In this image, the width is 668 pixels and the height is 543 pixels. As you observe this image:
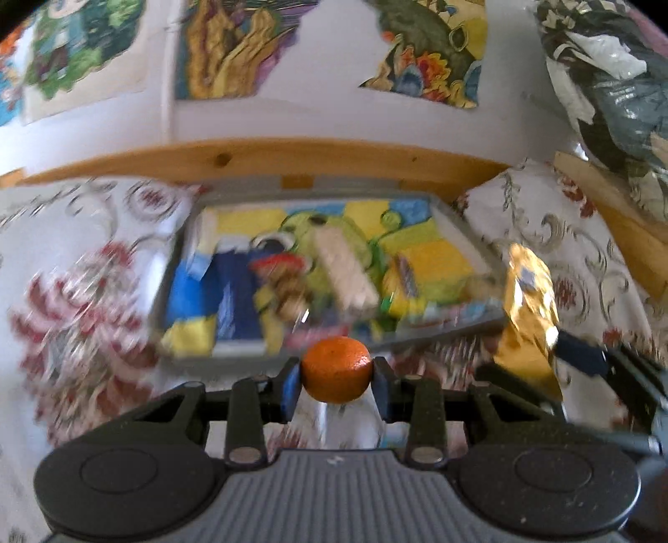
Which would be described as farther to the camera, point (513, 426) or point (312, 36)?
point (312, 36)

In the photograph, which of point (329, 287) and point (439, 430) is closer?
point (439, 430)

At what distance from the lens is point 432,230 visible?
44.0 cm

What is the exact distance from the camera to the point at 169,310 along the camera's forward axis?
234 millimetres

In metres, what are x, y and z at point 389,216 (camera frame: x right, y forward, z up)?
(0.077, 0.442, 0.108)

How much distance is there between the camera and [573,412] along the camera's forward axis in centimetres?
24.4

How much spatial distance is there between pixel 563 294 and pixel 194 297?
41.5cm

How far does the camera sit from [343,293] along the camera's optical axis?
283 millimetres

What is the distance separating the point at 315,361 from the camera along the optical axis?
13.5cm

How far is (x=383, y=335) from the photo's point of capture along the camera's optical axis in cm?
25.0

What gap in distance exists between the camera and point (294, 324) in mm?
264

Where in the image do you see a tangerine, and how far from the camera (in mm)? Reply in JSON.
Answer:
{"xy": [336, 369], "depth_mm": 131}

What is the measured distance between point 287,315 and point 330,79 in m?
0.380

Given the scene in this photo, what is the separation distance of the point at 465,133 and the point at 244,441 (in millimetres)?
618

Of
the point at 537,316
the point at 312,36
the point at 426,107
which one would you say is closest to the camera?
the point at 537,316

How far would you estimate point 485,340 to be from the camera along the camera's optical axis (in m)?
0.290

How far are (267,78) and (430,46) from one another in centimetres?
28.7

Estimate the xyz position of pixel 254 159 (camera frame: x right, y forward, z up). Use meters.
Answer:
(-0.113, 0.388, 0.180)

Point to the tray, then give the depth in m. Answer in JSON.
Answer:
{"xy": [175, 267], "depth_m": 0.286}
